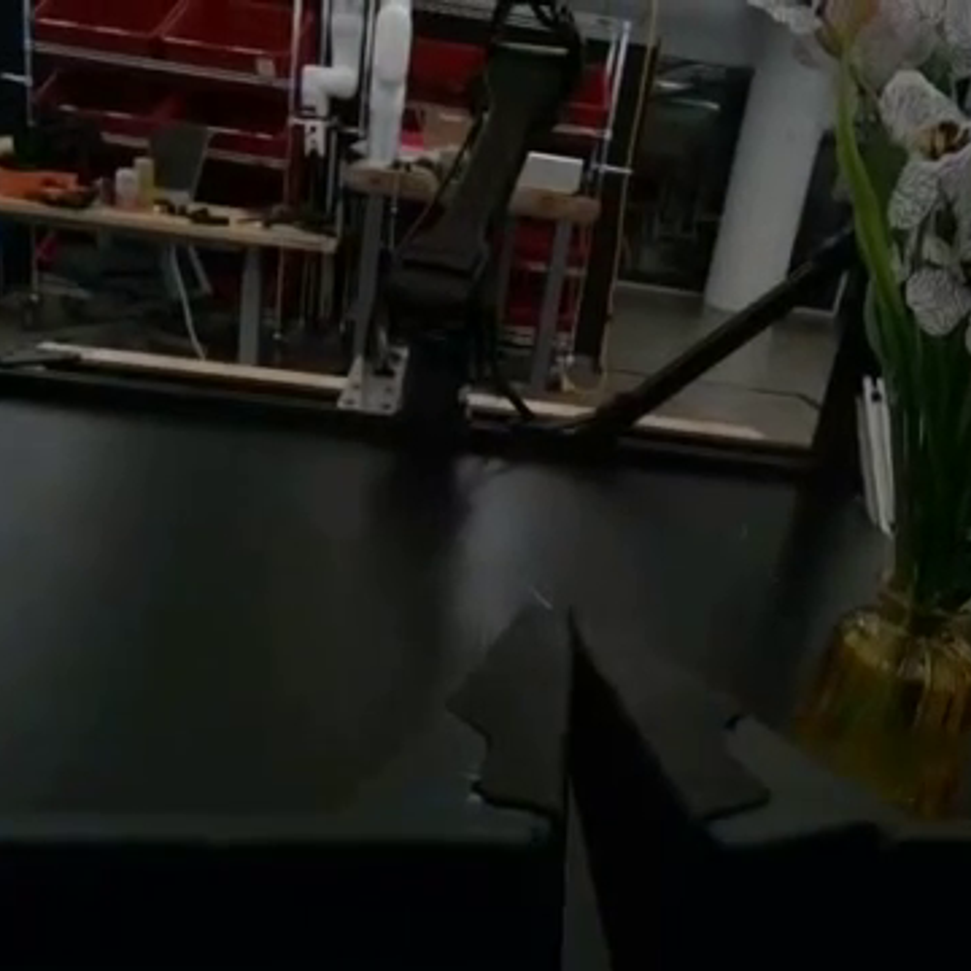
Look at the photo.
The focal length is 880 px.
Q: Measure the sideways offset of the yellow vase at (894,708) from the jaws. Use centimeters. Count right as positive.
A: 13.2
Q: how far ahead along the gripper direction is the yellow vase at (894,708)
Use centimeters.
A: 16.9
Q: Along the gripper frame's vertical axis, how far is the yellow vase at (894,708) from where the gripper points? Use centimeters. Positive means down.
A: 12.2
